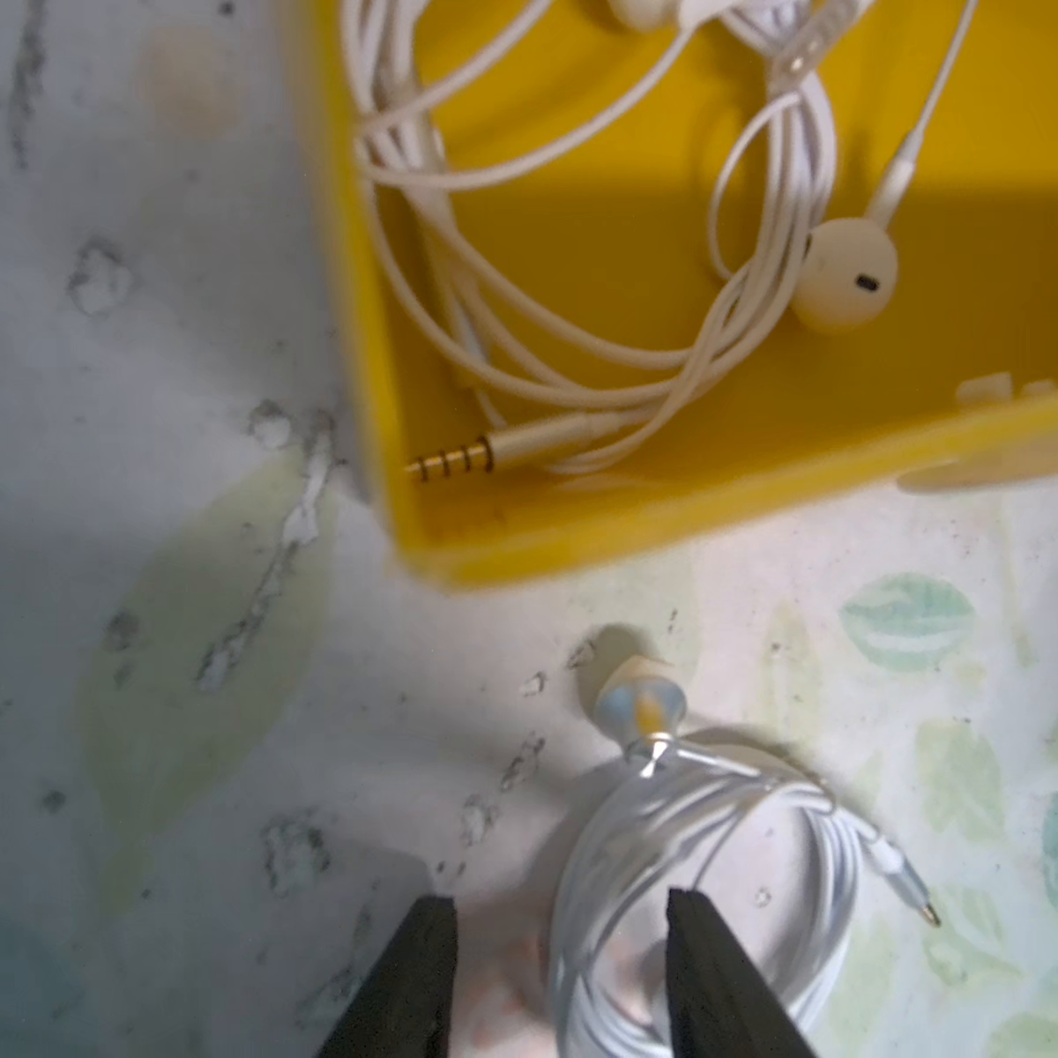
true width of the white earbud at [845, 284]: 1.4cm.
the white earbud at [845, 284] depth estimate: 9.2cm.
